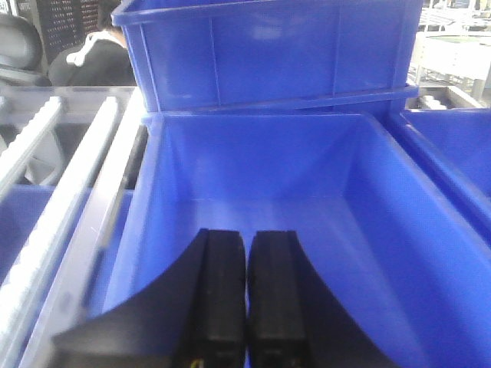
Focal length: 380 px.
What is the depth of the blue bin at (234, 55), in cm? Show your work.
Real size ≈ 42.9 cm
Edges: (130, 55), (410, 55)
Size in pixels = 410 - 130 = 280 px
Distance = focal length · real size / size in pixels = 380 · 42.9 / 280 = 58.2 cm
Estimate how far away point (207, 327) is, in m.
0.079
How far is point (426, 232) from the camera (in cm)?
43.6
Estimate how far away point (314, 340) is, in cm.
7.1
